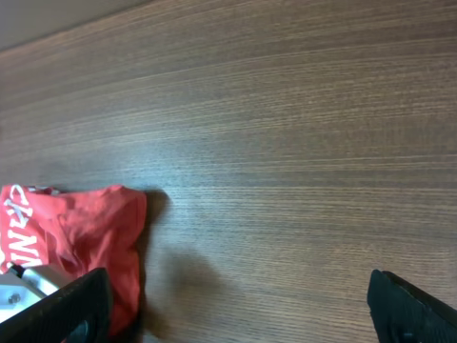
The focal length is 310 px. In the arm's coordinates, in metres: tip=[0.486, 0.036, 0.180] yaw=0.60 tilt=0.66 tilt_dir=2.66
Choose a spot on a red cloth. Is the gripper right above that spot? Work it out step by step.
Red cloth: at (72, 230)
Spot straight below the gripper: (321, 239)
Gap right in the image ≈ -0.233 m
Gap up in the image ≈ 0.005 m
Image right, in the arm's axes = (cos(yaw), sin(yaw)) = (cos(0.60), sin(0.60)) = (0.825, 0.565)
Image up, in the arm's axes = (-sin(yaw), cos(yaw)) = (-0.565, 0.825)
Move = gap right * image right + gap up * image up = -0.233 * (0.825, 0.565) + 0.005 * (-0.565, 0.825) = (-0.195, -0.128) m
Goal = tip + move = (0.486, 0.036) + (-0.195, -0.128) = (0.291, -0.092) m
Distance to move = sqrt((-0.195)^2 + (-0.128)^2) = 0.233 m
Lined up (within 0.02 m)? 0.233 >= 0.02, so no
